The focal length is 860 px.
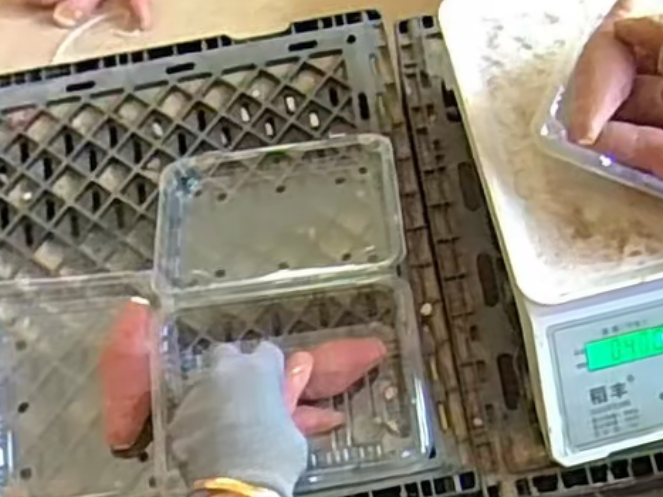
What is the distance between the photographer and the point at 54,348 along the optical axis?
0.652m

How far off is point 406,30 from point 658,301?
0.321 meters

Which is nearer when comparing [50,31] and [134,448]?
[134,448]

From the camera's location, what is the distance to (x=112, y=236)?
68.1 centimetres

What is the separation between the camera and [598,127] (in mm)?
487

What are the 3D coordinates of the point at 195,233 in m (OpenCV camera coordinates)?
(-0.101, -0.010, 0.669)

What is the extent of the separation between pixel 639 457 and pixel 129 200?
16.77 inches

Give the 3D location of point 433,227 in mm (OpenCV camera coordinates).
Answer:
(80, -15, 659)

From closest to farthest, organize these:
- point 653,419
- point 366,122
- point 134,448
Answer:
point 653,419, point 134,448, point 366,122

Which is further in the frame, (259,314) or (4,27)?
(4,27)

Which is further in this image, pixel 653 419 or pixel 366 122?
pixel 366 122

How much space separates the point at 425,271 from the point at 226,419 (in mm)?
216

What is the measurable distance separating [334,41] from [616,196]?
29.1 centimetres

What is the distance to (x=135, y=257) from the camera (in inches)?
26.44

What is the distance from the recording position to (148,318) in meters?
0.601

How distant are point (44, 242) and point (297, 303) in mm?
208

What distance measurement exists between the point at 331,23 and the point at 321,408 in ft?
1.080

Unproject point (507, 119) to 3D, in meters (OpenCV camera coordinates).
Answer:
(0.117, -0.085, 0.563)

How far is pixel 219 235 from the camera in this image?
0.667m

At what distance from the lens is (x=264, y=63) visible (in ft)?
2.344

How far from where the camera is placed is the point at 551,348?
1.774ft

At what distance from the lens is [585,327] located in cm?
53.8

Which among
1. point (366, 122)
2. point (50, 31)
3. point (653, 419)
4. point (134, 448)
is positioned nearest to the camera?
point (653, 419)
